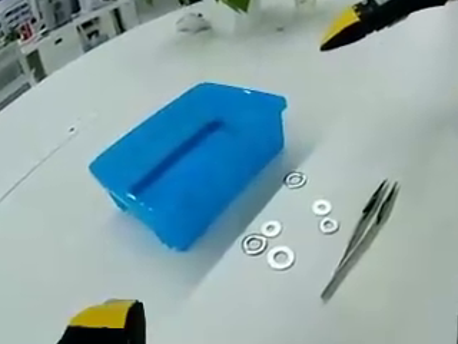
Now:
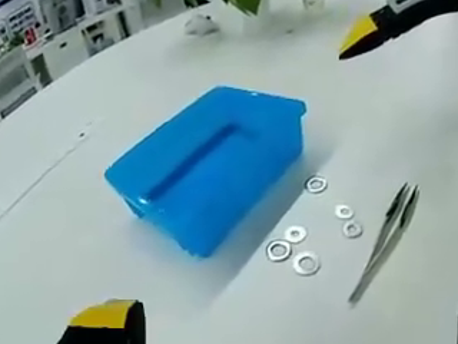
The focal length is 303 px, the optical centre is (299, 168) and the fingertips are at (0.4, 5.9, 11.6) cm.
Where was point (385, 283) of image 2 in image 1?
[361, 279]
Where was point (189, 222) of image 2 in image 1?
[170, 216]
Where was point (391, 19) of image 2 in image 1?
[374, 11]
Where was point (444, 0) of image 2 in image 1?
out of view
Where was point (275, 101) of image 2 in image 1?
[257, 96]
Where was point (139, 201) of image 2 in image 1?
[124, 195]
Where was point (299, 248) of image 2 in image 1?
[275, 243]
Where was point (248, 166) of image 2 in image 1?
[230, 162]
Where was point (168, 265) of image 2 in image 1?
[149, 259]
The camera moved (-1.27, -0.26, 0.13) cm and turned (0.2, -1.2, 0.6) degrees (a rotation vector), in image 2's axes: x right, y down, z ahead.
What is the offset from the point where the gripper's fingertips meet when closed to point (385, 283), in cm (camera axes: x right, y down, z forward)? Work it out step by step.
Same point in image 1: (361, 279)
Lens distortion: too large to triangulate
Estimated depth ≈ 19.5 cm
Right of the camera ≈ 6.0 cm
Down from the camera ≈ 8.0 cm
Offset = (right, down, depth) − fingertips = (6.0, 8.0, 19.5) − (0.4, 5.9, 11.6) = (5.6, 2.1, 7.9) cm
Would the fingertips close on that exact spot? no
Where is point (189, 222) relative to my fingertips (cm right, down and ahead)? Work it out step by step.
Same point in image 1: (170, 216)
Lens distortion: too large to triangulate
Estimated depth ≈ 19.1 cm
Right of the camera ≈ -7.4 cm
Down from the camera ≈ 3.6 cm
Offset = (right, down, depth) − fingertips = (-7.4, 3.6, 19.1) − (0.4, 5.9, 11.6) = (-7.8, -2.3, 7.5) cm
Would the fingertips close on that exact spot? no
